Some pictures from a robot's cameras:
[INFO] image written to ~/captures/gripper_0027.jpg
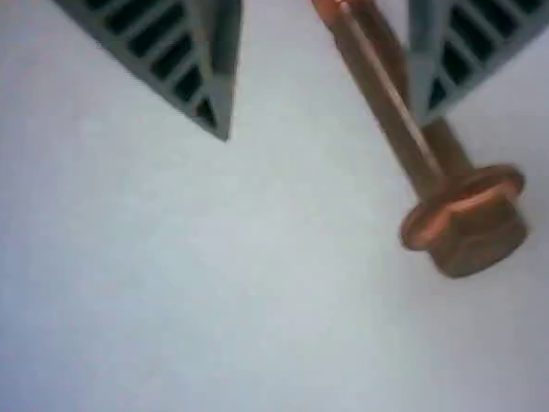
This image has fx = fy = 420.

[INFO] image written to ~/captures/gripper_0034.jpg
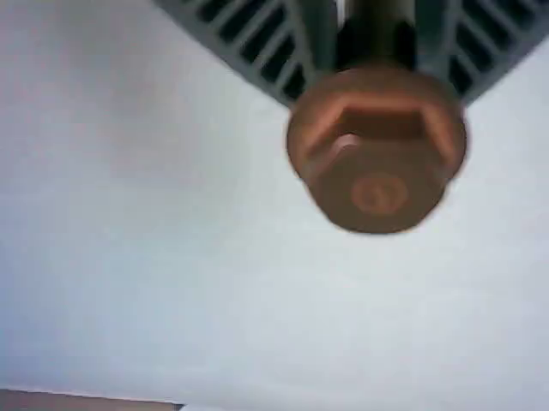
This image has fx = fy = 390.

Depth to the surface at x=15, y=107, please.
about 28.2 centimetres
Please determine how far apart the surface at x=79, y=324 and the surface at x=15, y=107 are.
about 16.2 centimetres
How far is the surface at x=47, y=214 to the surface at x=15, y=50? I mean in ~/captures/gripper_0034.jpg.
about 12.3 centimetres
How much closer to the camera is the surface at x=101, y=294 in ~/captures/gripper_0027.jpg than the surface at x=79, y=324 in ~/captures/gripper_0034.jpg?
12.7 centimetres
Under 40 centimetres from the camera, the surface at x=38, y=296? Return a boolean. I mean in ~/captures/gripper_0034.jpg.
true
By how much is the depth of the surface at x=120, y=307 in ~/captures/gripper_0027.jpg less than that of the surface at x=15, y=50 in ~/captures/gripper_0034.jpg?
13.6 centimetres
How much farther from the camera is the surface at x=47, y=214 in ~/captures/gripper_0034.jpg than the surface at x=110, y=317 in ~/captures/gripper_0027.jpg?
12.8 centimetres
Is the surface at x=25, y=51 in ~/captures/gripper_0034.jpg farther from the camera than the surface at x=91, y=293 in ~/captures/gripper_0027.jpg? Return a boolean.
true
